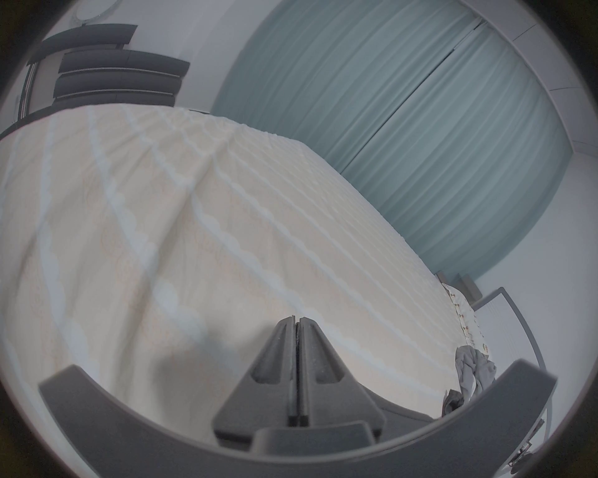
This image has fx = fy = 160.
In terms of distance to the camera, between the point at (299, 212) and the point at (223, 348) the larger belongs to the point at (299, 212).
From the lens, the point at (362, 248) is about 35.9 cm away.
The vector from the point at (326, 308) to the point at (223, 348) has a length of 11.6 cm.
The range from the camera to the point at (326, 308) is 17.3 cm.
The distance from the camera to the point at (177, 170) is 16.4 cm.
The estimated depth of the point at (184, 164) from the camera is 17.9 cm.
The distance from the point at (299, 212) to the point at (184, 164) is 19.5 cm.
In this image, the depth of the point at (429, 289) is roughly 57.9 cm.
